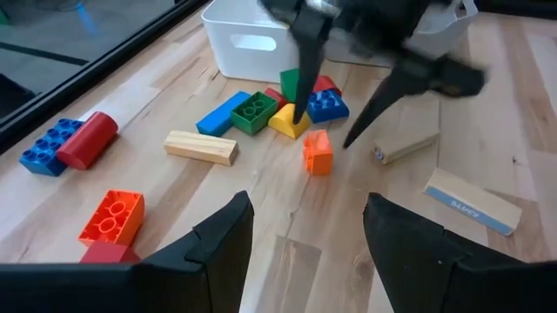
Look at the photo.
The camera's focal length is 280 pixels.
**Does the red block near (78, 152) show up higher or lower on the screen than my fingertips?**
The red block near (78, 152) is higher in the image.

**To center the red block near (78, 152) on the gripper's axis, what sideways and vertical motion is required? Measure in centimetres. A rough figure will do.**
The gripper should go 21 centimetres left and 3 centimetres down.

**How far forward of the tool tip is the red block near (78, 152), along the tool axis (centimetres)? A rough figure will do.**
Estimated 17 centimetres.

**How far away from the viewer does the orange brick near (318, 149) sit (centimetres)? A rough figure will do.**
It's roughly 27 centimetres from the lens.

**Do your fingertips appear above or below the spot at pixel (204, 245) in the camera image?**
In the camera image, the fingertips are above the spot at pixel (204, 245).

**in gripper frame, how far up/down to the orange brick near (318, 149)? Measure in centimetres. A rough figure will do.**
It's 3 centimetres down.

